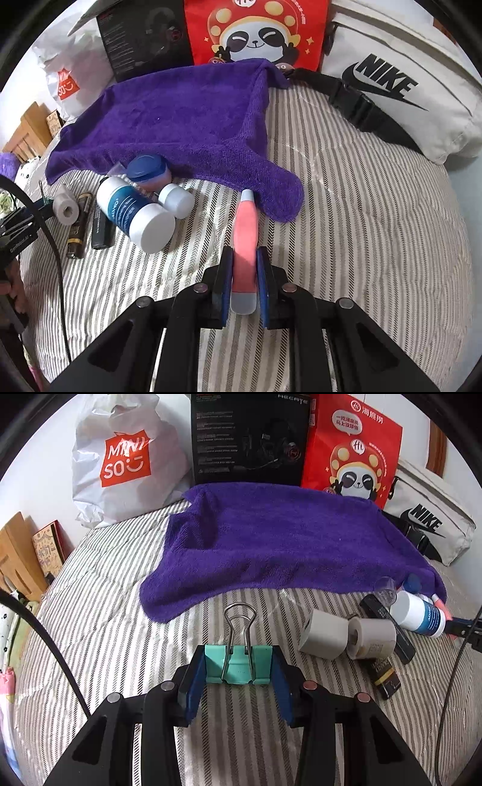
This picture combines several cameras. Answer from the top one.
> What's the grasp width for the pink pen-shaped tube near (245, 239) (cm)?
1.4 cm
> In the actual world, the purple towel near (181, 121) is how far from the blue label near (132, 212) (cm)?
14.5 cm
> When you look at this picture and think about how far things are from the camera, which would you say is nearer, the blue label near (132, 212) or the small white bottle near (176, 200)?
the blue label
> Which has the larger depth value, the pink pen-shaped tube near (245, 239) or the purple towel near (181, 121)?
the purple towel
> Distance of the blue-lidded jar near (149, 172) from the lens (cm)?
13.4 cm
